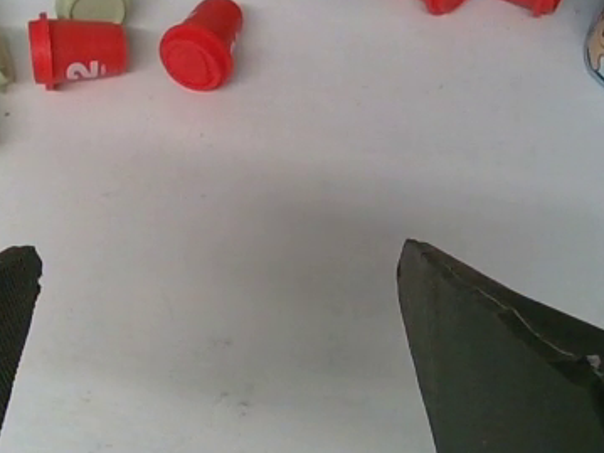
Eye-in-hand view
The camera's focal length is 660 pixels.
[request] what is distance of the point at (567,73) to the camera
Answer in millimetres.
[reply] 346
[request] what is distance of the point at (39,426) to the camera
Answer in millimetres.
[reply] 244
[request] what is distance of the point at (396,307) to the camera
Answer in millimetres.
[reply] 283
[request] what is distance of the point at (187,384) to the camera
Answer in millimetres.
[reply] 258
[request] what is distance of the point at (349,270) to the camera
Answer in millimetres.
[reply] 287
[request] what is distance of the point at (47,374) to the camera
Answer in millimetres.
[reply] 252
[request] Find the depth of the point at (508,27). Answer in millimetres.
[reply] 356
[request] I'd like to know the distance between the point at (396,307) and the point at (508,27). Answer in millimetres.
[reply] 171
